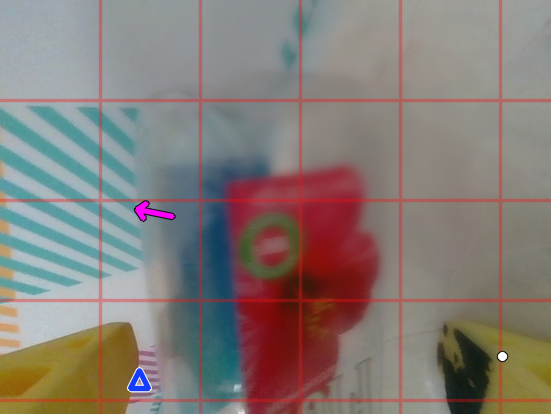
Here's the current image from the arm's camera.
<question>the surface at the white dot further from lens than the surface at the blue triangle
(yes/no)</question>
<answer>No</answer>
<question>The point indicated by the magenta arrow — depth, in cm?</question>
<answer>~15.1 cm</answer>
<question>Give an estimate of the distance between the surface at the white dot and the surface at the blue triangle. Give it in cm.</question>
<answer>~25.9 cm</answer>
